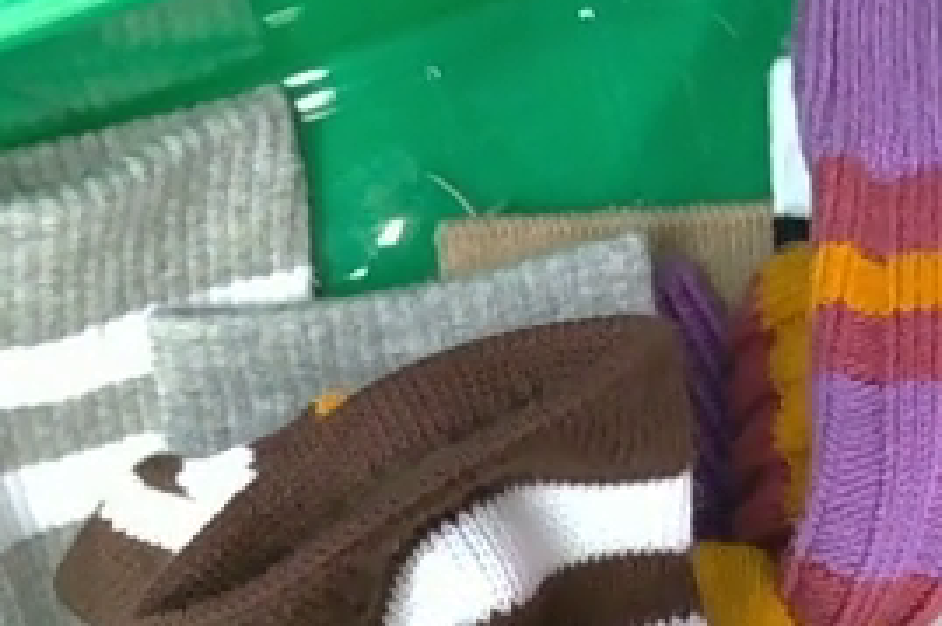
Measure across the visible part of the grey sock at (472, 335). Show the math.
Real size ≈ 7.1 cm
Opposite edges: (158, 386), (652, 306)
Size in the image = √((652 - 158)² + (386 - 306)²) = 500 px
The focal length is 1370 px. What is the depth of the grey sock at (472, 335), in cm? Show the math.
Depth = focal length × real size / size in the image = 1370 × 7.1 / 500 = 19.5 cm
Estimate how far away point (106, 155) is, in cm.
18.5
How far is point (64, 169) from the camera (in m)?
0.184
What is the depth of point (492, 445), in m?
0.142
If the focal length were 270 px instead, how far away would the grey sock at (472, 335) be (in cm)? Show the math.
Depth = focal length × real size / size in the image = 270 × 7.1 / 500 = 3.8 cm
